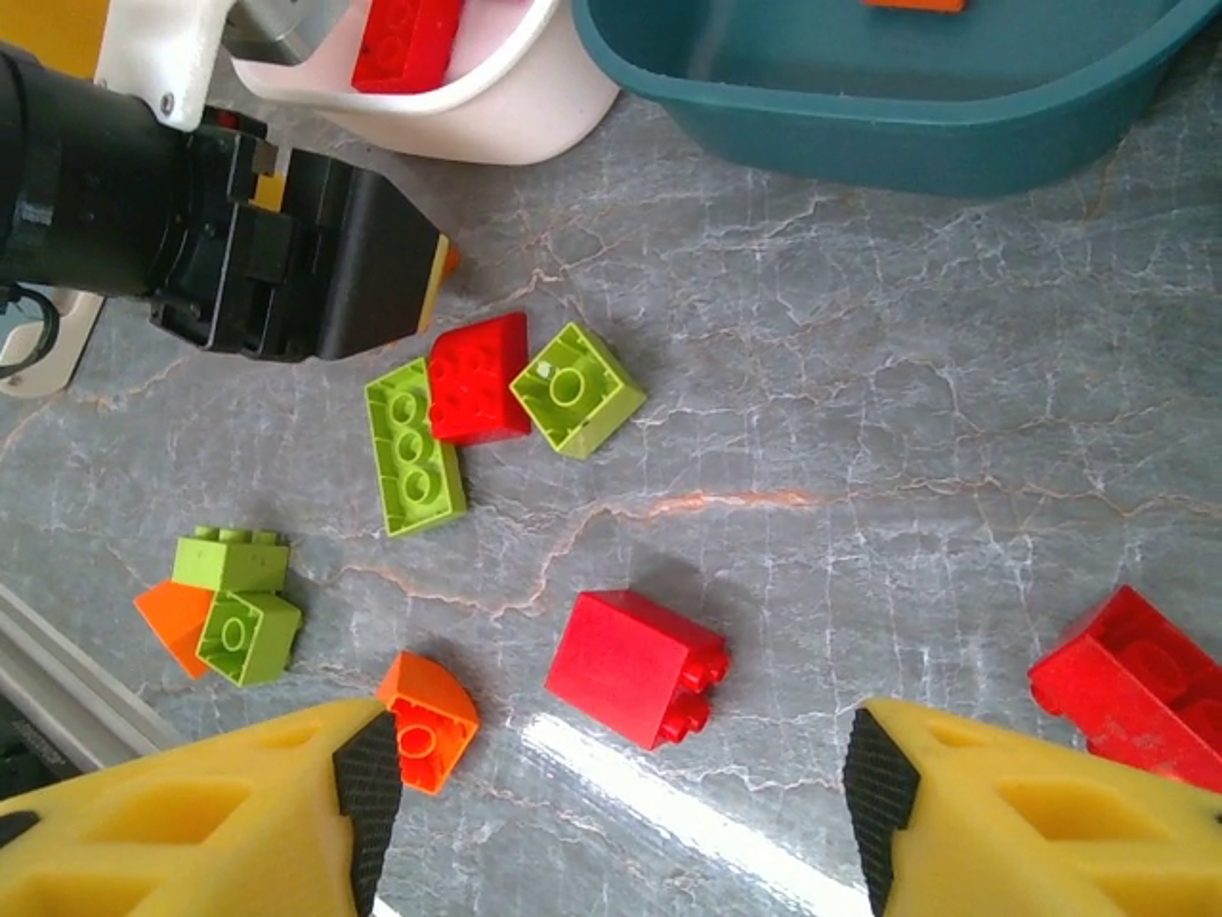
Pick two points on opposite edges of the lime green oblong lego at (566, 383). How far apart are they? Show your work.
True size ~ 3.6 cm
Opposite edges: (538, 355), (614, 431)
Size in pixels = sqrt((614 - 538)**2 + (431 - 355)**2) = 107 px
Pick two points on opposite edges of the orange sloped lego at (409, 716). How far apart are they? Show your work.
True size ~ 3.5 cm
Opposite edges: (379, 698), (464, 749)
Size in pixels = sqrt((464 - 379)**2 + (749 - 698)**2) = 99 px
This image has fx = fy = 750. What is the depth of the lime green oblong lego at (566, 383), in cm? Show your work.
Distance from the camera = focal length * true size / size in pixels = 750 * 3.6 / 107 = 25.2 cm
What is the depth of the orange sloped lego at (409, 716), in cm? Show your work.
Distance from the camera = focal length * true size / size in pixels = 750 * 3.5 / 99 = 26.5 cm
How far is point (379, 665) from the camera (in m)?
0.292
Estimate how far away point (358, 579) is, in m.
0.304
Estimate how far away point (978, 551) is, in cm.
20.4
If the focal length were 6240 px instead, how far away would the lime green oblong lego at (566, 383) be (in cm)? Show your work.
Distance from the camera = focal length * true size / size in pixels = 6240 * 3.6 / 107 = 209.9 cm
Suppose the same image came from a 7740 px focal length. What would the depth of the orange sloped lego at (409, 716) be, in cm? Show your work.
Distance from the camera = focal length * true size / size in pixels = 7740 * 3.5 / 99 = 273.6 cm
